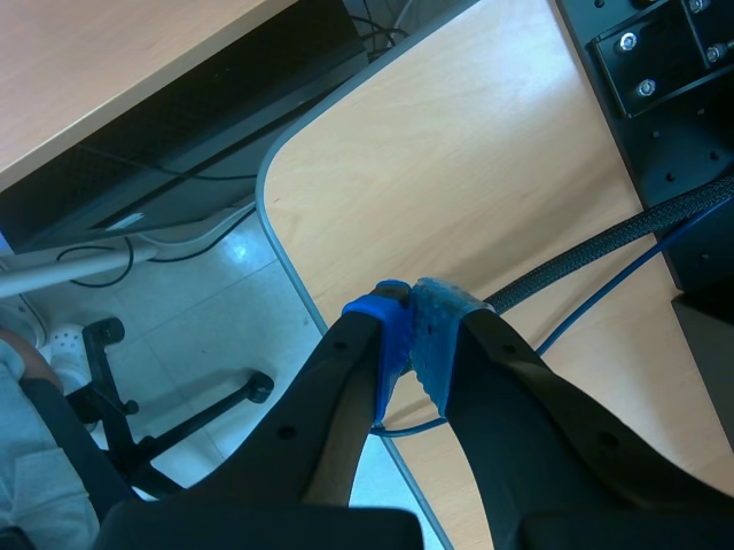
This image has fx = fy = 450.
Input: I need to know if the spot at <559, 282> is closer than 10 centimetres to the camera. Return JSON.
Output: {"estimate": false}
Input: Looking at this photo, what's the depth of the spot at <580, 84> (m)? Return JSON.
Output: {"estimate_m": 0.300}
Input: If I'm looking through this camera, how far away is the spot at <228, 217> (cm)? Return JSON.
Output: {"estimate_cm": 112.5}
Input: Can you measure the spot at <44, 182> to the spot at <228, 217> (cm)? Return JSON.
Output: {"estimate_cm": 63.7}
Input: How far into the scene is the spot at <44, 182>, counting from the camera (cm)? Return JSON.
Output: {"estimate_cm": 49.1}
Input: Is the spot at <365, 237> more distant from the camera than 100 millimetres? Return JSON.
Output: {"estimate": true}
